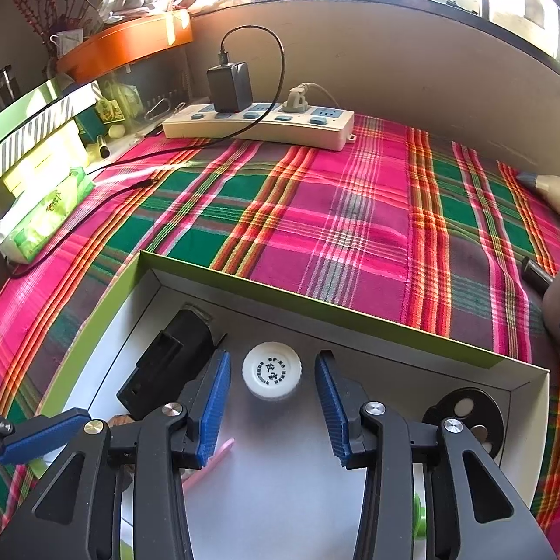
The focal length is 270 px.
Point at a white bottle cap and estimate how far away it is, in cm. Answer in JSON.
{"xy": [271, 370], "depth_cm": 11.4}
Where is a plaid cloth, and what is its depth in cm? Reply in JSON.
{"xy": [338, 216], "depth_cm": 19.0}
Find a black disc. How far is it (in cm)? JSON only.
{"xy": [469, 412], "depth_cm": 8.7}
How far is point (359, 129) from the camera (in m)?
0.28
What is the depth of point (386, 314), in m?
0.14
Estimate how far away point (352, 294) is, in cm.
15.3
